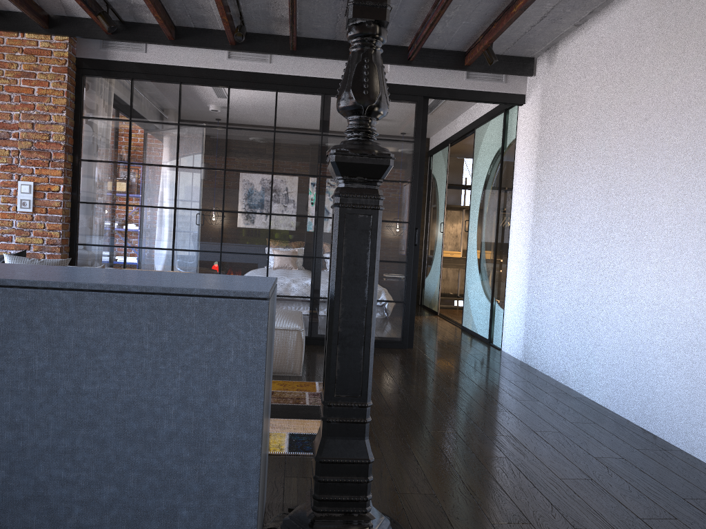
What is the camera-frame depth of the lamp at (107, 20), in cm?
476.9
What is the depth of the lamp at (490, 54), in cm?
505.4
